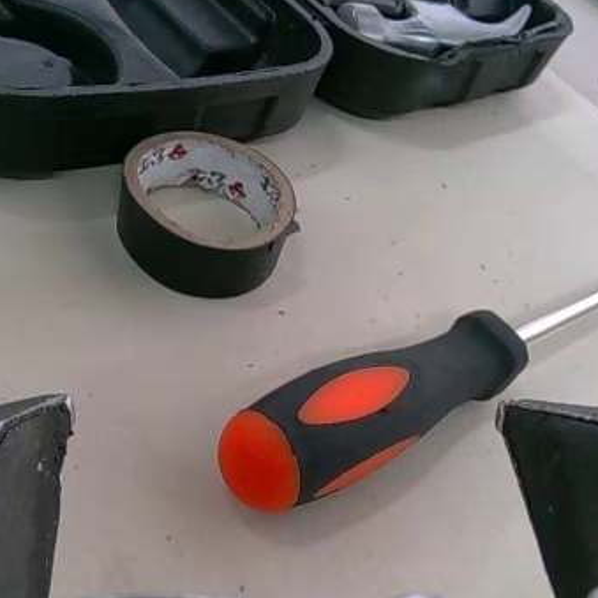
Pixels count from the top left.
(1) How wide is the handle where the fingers would close on it (centimeters)?
Solution: About 2.5 centimeters across.
(2) Find the distance between the handle and the camera. In centimeters, please.
Solution: Roughly 15.4 centimeters.
